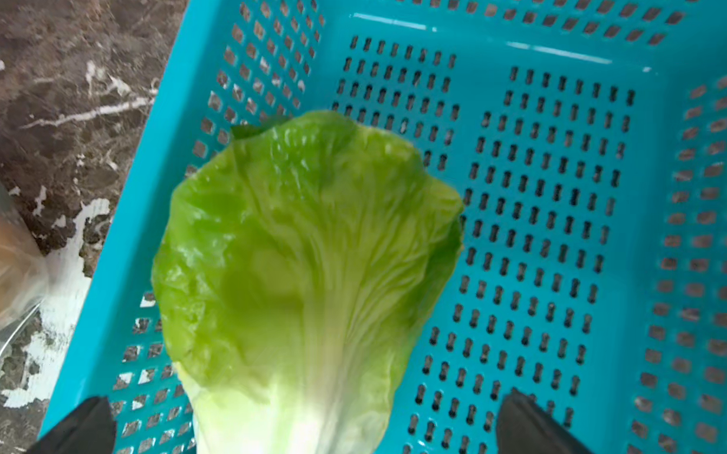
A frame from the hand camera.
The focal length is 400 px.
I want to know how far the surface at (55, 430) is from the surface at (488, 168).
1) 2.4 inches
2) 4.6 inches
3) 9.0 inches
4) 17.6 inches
3) 9.0 inches
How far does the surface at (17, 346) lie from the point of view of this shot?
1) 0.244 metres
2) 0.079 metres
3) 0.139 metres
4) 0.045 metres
1) 0.244 metres
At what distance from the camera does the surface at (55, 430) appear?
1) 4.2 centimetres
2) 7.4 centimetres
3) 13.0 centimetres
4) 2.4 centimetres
2) 7.4 centimetres
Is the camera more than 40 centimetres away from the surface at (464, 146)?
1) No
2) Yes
1) No
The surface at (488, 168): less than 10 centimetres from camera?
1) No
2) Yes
1) No
